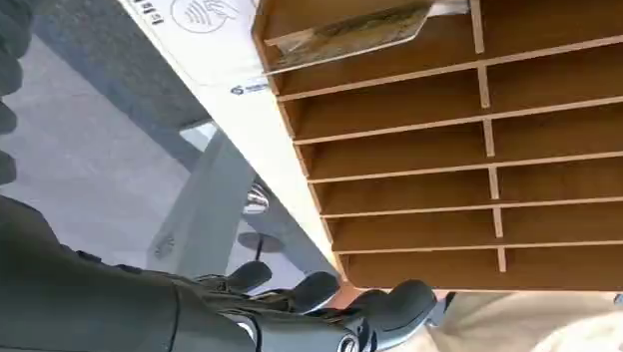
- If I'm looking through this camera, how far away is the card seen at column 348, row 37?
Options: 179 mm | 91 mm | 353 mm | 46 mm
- 179 mm
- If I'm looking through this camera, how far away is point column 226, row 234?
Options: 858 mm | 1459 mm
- 1459 mm
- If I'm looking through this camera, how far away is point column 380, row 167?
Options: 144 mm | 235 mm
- 235 mm
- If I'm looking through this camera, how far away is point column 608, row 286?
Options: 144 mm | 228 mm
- 228 mm
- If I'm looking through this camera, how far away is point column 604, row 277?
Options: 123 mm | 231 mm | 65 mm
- 231 mm
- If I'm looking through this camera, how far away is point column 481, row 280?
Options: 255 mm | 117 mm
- 255 mm
